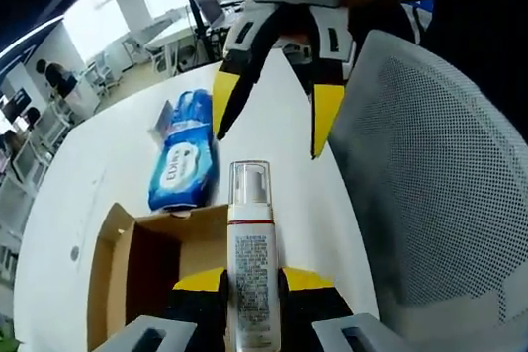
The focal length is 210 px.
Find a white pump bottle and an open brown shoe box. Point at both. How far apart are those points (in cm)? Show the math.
White pump bottle: pixel (251, 256), depth ≈ 10.5 cm
Open brown shoe box: pixel (133, 273), depth ≈ 20.9 cm
Difference across the image ≈ 16.8 cm
Depth difference = 20.9 − 10.5 = 10.4 cm
Total distance = √(difference across the image² + depth difference²) = √(16.8² + 10.4²) = 19.8 cm
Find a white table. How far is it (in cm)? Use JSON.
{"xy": [99, 169], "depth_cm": 49.0}
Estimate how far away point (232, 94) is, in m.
0.137
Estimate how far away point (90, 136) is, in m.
0.647
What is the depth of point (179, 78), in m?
0.695
